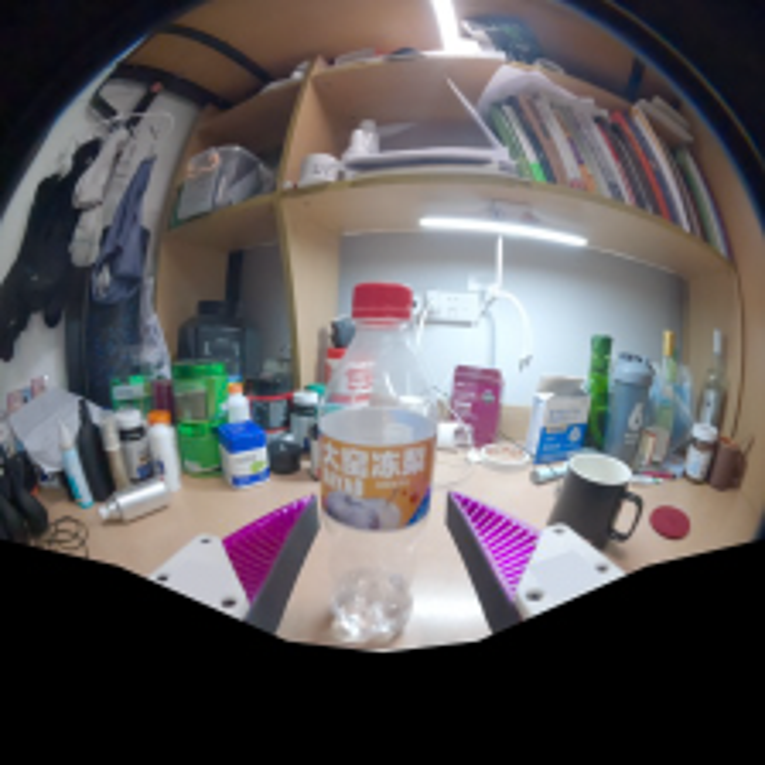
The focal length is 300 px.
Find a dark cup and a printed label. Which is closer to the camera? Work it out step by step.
Dark cup: pixel (592, 490), depth ≈ 23.8 cm
Printed label: pixel (363, 486), depth ≈ 12.5 cm
Comparison: 12.5 < 23.8
Closer to the camera: printed label
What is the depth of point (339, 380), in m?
0.138
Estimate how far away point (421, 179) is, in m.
0.366
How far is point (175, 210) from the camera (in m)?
0.489
